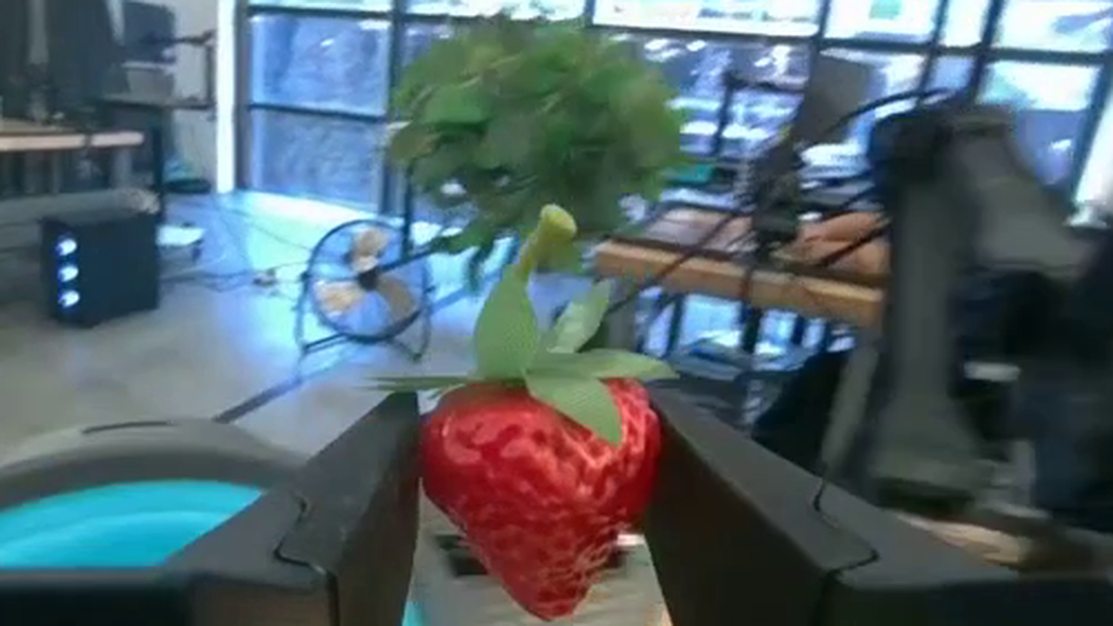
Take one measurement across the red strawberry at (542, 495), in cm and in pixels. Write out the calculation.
Physical span: about 2.9 cm
Edges: (538, 401), (549, 619)
Span in the image = sqrt((549 - 538)^2 + (619 - 401)^2) = 218 px
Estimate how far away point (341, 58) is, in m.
4.857
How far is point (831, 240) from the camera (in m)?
1.720
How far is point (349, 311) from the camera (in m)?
3.199
